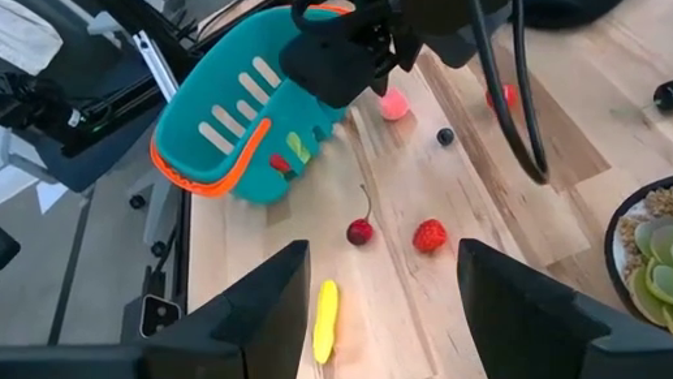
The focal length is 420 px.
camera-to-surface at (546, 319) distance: 0.065 metres
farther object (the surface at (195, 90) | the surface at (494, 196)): the surface at (195, 90)
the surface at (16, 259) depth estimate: 2.536 metres
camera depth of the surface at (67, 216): 2.527 metres
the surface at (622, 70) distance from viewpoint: 0.344 metres
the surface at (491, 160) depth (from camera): 0.359 metres
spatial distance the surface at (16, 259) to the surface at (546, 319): 3.161 metres
